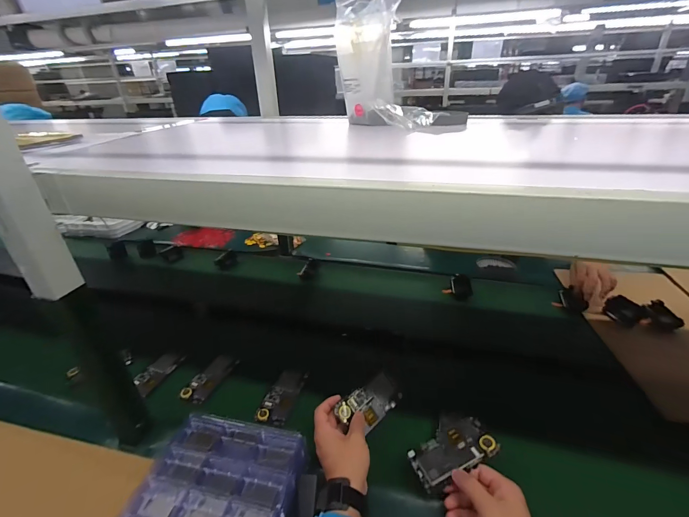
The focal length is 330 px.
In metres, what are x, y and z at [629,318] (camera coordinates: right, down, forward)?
(0.687, 0.146, 0.793)

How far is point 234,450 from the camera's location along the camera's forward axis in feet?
1.65

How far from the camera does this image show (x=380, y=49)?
61.9 cm

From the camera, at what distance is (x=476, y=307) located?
0.89m

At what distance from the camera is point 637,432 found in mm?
652

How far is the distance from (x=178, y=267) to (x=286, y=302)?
515 millimetres

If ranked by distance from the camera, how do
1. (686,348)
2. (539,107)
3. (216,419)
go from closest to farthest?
(216,419) < (686,348) < (539,107)

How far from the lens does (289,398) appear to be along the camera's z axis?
646 millimetres

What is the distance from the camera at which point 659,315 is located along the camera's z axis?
0.78 m

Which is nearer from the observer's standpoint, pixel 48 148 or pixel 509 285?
pixel 48 148

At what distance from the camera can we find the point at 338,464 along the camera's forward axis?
46.1cm

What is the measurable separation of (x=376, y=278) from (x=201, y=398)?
58.7cm

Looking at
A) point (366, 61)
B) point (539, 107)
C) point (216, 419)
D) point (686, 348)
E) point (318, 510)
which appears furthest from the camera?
point (539, 107)

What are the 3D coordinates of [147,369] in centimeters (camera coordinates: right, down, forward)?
(-43.0, 24.4, 71.9)

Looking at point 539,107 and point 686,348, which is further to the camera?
point 539,107

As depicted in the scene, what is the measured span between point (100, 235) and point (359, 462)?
1.45 meters

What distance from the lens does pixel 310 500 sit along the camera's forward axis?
44.8cm

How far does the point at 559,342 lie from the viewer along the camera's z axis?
792mm

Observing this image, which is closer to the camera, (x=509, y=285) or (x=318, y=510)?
(x=318, y=510)

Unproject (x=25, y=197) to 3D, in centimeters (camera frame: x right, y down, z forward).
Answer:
(-35.5, -6.8, 36.5)

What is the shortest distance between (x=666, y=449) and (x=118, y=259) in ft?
5.10

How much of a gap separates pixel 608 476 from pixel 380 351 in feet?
1.76

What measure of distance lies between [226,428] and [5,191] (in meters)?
0.43
